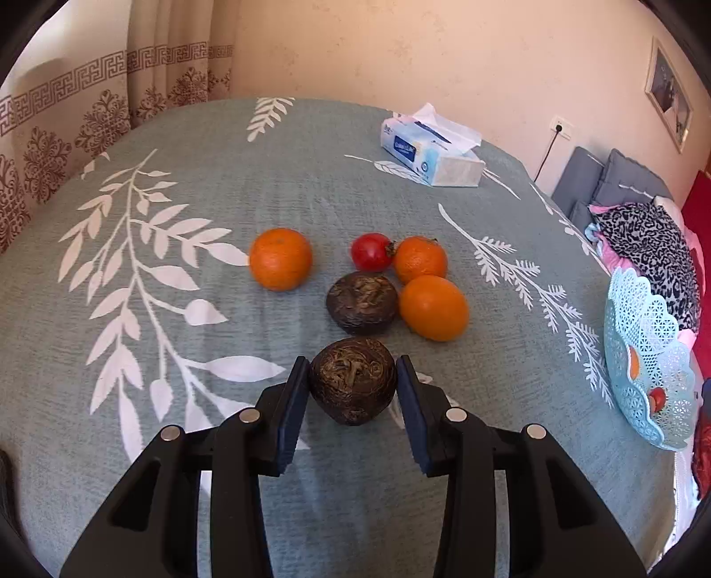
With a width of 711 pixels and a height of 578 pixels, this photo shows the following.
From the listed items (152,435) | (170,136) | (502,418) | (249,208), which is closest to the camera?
(152,435)

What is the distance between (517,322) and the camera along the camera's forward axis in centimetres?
18.7

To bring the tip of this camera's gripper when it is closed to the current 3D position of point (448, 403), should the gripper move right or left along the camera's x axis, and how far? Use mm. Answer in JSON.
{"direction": "right", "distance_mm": 33}

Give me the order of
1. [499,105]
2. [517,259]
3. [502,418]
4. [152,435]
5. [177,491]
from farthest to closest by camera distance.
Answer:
[499,105] → [517,259] → [502,418] → [152,435] → [177,491]

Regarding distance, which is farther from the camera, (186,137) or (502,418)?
(186,137)

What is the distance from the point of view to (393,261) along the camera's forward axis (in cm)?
18.1

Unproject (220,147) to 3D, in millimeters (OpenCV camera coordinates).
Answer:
(-163, -181, 276)

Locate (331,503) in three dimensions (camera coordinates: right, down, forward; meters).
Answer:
(-0.009, 0.093, 0.096)

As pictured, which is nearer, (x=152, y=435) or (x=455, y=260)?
(x=152, y=435)

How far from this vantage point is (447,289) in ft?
0.491

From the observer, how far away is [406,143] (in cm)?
29.9

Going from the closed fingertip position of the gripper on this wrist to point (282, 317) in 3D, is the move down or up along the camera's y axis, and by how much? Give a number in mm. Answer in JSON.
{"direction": "up", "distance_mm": 21}

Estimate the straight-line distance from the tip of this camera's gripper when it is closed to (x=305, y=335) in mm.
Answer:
34

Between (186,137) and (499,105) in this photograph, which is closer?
(186,137)

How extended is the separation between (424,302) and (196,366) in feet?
0.423

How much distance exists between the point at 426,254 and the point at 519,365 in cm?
10.3

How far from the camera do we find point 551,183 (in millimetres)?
1157

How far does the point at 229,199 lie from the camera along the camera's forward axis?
213 mm

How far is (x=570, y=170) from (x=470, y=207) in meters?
1.442

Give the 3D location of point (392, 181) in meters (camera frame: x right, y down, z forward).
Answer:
(0.044, -0.123, 0.279)

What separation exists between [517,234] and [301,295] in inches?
10.16

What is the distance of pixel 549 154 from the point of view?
1.023m

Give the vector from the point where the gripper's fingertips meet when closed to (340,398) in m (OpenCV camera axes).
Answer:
(-0.004, 0.007, -0.028)

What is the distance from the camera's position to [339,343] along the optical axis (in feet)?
0.395

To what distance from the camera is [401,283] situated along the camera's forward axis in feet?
0.619

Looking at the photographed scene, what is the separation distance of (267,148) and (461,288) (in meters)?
0.267

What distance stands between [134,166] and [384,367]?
35.1 centimetres
